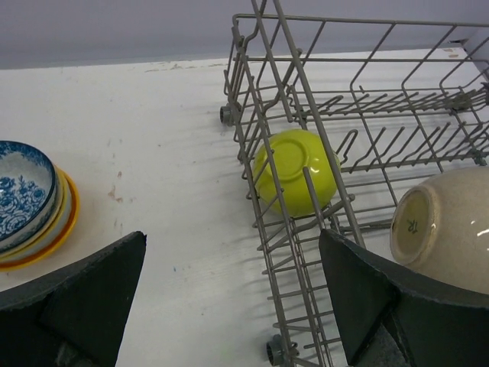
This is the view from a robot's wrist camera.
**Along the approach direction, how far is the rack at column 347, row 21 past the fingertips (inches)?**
approx. 13.1 inches

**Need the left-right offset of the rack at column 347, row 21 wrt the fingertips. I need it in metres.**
right by 0.137 metres

